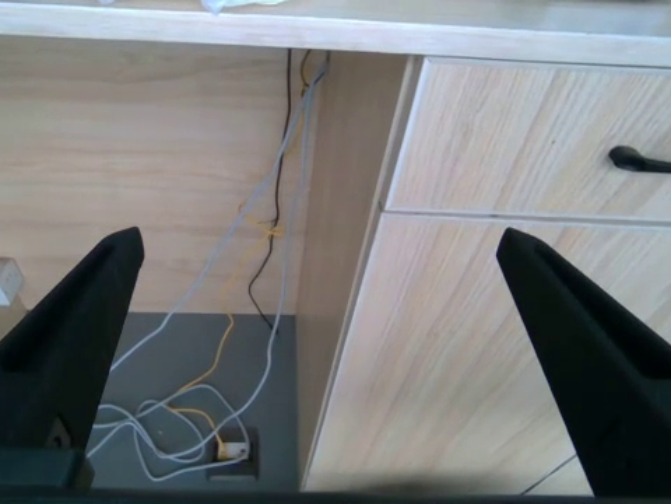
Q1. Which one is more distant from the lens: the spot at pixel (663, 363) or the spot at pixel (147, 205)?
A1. the spot at pixel (147, 205)

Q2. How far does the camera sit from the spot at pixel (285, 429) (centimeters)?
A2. about 112.4 cm

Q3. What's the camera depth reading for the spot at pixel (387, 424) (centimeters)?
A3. about 68.4 cm

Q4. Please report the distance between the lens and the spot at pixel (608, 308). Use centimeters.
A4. about 10.3 cm

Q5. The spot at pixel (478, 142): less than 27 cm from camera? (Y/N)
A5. N

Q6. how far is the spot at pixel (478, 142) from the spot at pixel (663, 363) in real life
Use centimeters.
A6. about 26.5 cm

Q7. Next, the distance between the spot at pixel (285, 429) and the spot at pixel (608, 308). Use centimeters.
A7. about 111.8 cm

